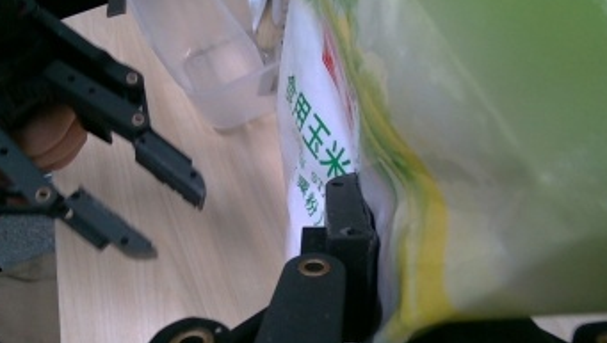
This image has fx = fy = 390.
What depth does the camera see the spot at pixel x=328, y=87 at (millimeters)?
The spot at pixel x=328, y=87 sits about 123 millimeters away.

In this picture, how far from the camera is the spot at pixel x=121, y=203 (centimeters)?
30.0 centimeters or so.

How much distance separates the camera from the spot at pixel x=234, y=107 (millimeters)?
The camera is 302 millimeters from the spot at pixel x=234, y=107.

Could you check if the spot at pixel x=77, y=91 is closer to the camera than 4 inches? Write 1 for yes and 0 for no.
0

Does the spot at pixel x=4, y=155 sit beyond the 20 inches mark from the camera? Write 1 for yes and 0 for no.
0

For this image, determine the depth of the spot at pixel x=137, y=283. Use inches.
Somewhere near 10.1 inches.

